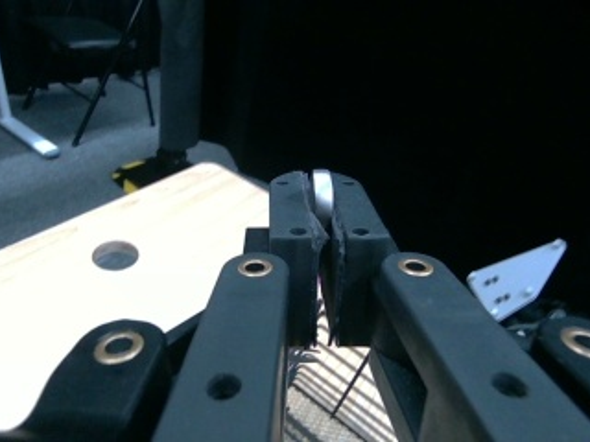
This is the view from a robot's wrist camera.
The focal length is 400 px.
The distance from the camera to the spot at pixel (153, 166) is 1.7 m.
Taking depth into account, the spot at pixel (74, 162) and the spot at pixel (509, 312) are 1.7 m apart.
The spot at pixel (198, 308) lies at roughly 0.4 m from the camera.
The spot at pixel (74, 162) appears at a camera distance of 1.7 m.
The spot at pixel (61, 37) has a depth from the camera of 1.6 m.
The range offset of the spot at pixel (142, 146) beyond the spot at pixel (65, 188) is 0.4 m.
